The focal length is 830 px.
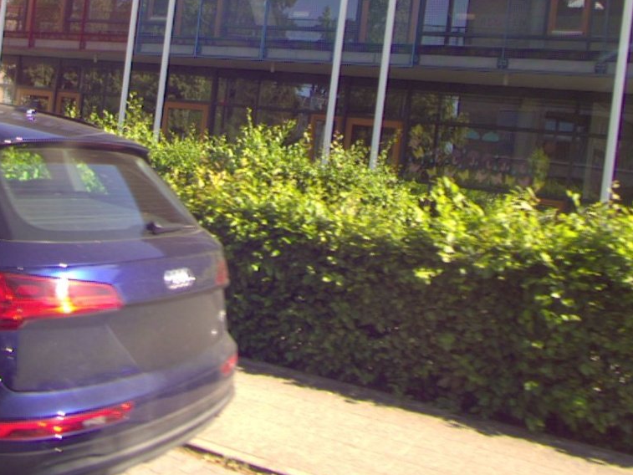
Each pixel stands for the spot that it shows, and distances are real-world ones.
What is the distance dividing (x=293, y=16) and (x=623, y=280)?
921cm

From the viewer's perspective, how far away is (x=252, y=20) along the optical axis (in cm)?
1389

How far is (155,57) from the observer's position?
15281 millimetres

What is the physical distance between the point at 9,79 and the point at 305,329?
14430 mm

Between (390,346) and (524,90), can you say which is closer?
(390,346)

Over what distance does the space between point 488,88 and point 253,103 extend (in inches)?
194

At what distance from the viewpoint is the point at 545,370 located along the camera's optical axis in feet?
18.6

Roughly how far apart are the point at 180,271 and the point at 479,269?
2.99 meters

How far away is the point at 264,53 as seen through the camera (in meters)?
13.8

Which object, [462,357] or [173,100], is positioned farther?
[173,100]

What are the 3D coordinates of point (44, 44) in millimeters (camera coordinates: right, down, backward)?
(-5358, -3668, -15529)

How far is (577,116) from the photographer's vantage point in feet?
51.9

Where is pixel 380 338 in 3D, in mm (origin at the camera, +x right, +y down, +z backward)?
(450, 727, -6525)

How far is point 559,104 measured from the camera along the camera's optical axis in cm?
1569

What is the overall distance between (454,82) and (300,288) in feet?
29.5

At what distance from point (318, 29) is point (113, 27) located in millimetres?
4079

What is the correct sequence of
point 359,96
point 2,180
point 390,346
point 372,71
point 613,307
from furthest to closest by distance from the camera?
point 359,96, point 372,71, point 390,346, point 613,307, point 2,180

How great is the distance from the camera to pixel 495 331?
19.0ft

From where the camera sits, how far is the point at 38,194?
9.62 ft

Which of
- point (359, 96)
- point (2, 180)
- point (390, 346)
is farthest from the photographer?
point (359, 96)

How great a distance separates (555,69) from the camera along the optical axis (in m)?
12.4

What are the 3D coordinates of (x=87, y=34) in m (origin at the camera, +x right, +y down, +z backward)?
(-4.37, -3.74, -15.13)

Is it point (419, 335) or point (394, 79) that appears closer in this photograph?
point (419, 335)
